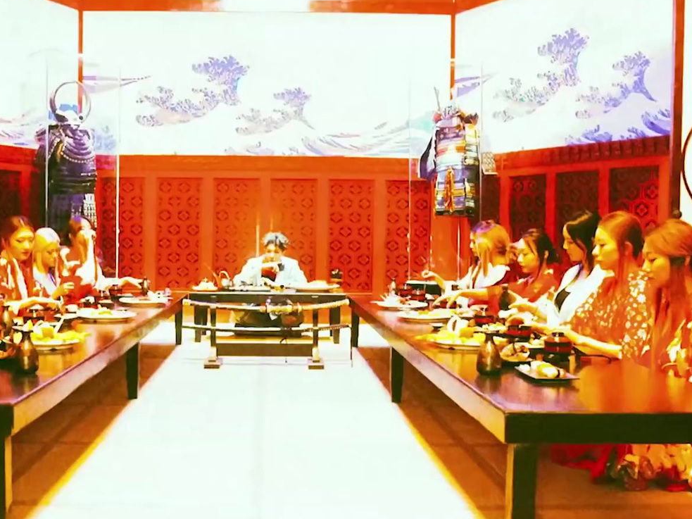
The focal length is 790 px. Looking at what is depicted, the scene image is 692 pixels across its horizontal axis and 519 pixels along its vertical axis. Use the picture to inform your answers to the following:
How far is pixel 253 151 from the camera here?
9.47 meters

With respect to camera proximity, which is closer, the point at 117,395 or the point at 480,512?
the point at 480,512

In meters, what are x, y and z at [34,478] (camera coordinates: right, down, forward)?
(-1.22, 0.86, 3.00)

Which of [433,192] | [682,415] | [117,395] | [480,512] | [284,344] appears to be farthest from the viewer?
[433,192]

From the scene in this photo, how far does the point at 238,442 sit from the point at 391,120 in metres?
6.47

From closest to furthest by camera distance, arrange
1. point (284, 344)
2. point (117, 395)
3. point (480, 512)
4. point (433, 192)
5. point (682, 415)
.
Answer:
point (682, 415) < point (480, 512) < point (117, 395) < point (284, 344) < point (433, 192)

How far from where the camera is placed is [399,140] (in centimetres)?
950

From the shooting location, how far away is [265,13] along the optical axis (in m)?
9.45

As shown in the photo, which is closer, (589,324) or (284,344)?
(589,324)

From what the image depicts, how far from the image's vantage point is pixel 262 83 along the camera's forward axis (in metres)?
9.48

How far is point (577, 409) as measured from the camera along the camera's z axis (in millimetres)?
2247

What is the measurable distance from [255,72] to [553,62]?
3.37 metres

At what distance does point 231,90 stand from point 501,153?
321 centimetres

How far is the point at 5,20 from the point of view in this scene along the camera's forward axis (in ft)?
26.9

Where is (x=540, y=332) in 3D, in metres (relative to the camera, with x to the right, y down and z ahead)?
(0.85, 0.32, 3.58)

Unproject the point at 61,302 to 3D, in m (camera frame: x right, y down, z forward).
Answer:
(-1.69, 0.25, 4.57)

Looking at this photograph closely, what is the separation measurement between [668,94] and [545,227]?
1650 millimetres

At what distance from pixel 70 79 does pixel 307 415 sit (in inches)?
243

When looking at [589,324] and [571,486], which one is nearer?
[571,486]

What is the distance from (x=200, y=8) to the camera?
9265 mm

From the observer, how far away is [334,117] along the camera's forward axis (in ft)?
31.2

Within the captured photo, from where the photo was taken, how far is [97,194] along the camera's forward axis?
9.09 metres

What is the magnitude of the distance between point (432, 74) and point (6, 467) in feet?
26.1
